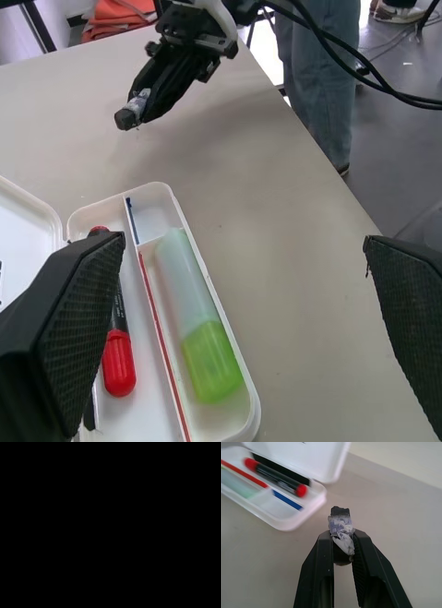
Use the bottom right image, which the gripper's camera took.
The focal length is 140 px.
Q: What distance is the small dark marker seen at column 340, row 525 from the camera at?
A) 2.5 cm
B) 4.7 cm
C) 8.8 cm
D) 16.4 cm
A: C
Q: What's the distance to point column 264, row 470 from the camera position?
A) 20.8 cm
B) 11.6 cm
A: A
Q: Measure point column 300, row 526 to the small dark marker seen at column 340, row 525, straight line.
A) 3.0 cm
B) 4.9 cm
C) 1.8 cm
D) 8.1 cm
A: D
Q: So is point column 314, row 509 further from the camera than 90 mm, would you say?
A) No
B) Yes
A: B
